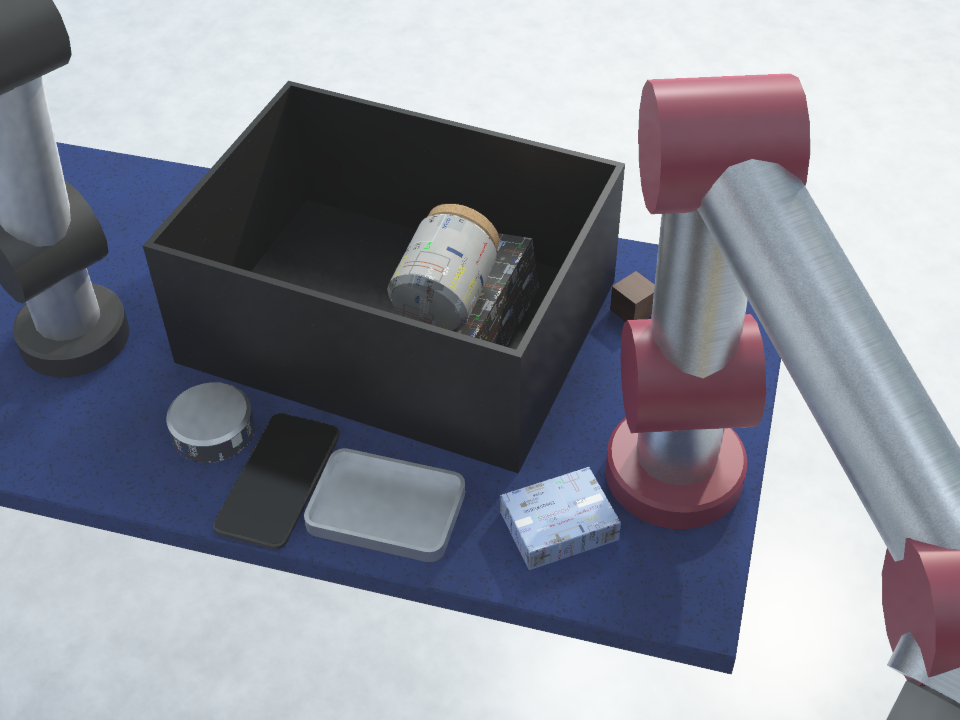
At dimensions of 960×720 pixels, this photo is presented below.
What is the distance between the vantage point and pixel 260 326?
1275mm

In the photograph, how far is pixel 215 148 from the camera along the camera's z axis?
109.15 inches

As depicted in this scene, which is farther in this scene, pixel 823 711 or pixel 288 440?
pixel 823 711

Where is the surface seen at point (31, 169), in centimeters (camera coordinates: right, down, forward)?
(-41.2, -17.5, 117.6)

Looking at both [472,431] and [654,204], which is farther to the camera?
[472,431]

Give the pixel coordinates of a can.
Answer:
[210,422]

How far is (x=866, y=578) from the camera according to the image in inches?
79.20

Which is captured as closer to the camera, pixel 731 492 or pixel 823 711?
pixel 731 492

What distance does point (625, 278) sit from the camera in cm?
141.3

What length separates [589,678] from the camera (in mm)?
1898

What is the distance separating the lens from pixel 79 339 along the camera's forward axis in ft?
4.462

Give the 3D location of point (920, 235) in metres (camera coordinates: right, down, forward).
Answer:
(0.882, -0.249, 2.559)

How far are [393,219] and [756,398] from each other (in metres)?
0.571

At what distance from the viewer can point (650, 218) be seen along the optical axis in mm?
2602

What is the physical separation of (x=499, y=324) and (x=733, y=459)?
0.927 ft

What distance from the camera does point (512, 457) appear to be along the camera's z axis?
126.2 centimetres

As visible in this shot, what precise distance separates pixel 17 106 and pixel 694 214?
59.1 cm

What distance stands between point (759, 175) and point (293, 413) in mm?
588

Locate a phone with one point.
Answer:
[277,481]
